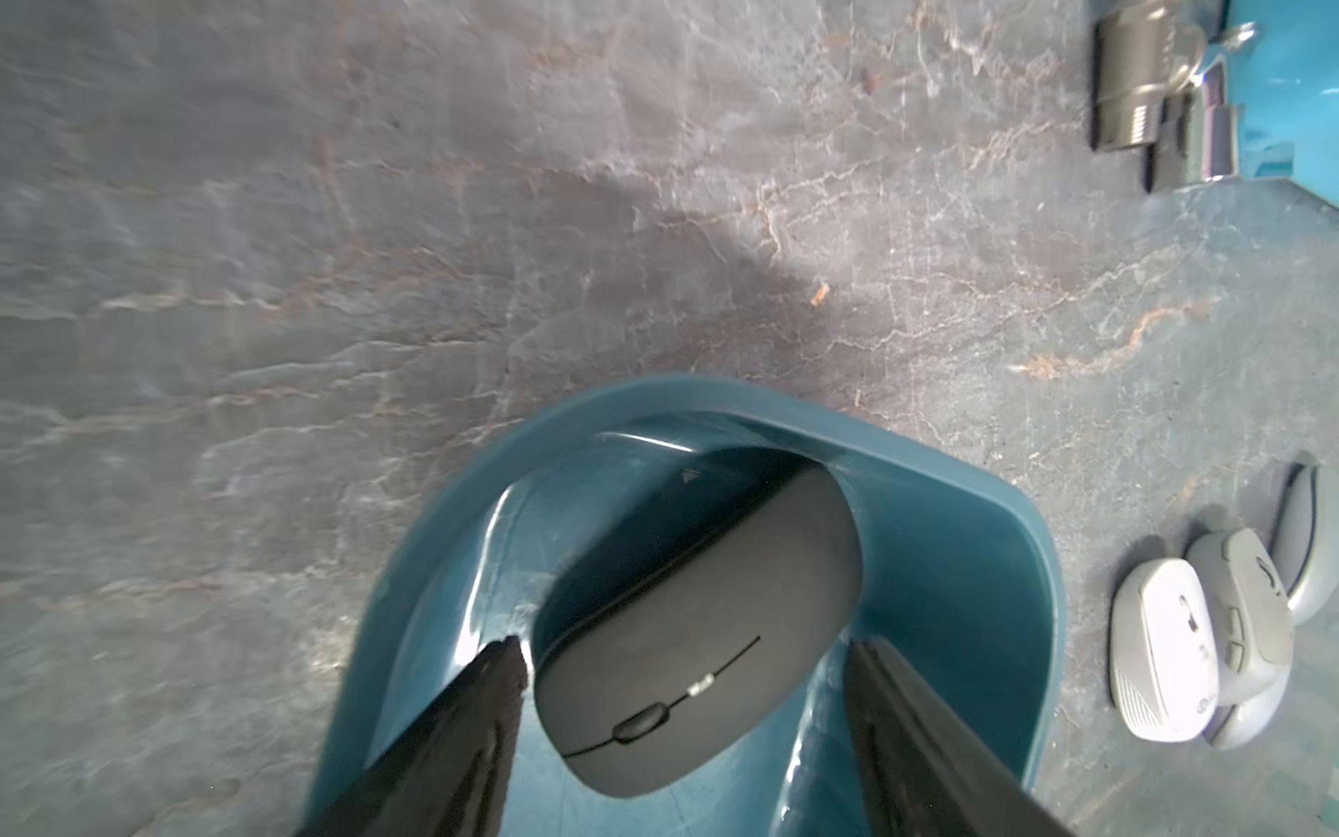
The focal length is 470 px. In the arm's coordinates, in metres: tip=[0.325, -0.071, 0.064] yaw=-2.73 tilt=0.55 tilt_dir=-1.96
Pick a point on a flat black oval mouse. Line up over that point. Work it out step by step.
Flat black oval mouse: pixel (723, 594)
Spot straight below the gripper: (627, 597)
Gap right in the picture ≈ 0.026 m
Gap up in the picture ≈ -0.003 m
Picture right, in the arm's axes = (cos(yaw), sin(yaw)) = (cos(-2.73), sin(-2.73)) = (-0.916, -0.400)
Picture up, in the arm's axes = (-sin(yaw), cos(yaw)) = (0.400, -0.916)
Move = gap right × picture right + gap up × picture up = 0.026 × (-0.916, -0.400) + (-0.003) × (0.400, -0.916) = (-0.025, -0.008) m
New position = tip + move = (0.325, -0.071) + (-0.025, -0.008) = (0.300, -0.079) m
Distance to move = √((-0.025)² + (-0.008)²) = 0.026 m
Already lined up (within 0.02 m)? 0.026 ≥ 0.02, so no
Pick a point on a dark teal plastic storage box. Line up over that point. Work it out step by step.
Dark teal plastic storage box: pixel (950, 476)
Spot straight below the gripper: (627, 597)
Gap right in the picture ≈ 0.058 m
Gap up in the picture ≈ 0.035 m
Picture right, in the arm's axes = (cos(yaw), sin(yaw)) = (cos(-2.73), sin(-2.73)) = (-0.916, -0.400)
Picture up, in the arm's axes = (-sin(yaw), cos(yaw)) = (0.400, -0.916)
Move = gap right × picture right + gap up × picture up = 0.058 × (-0.916, -0.400) + 0.035 × (0.400, -0.916) = (-0.039, -0.055) m
New position = tip + move = (0.325, -0.071) + (-0.039, -0.055) = (0.286, -0.126) m
Distance to move = √((-0.039)² + (-0.055)²) = 0.067 m
Already lined up (within 0.02 m)? 0.067 ≥ 0.02, so no
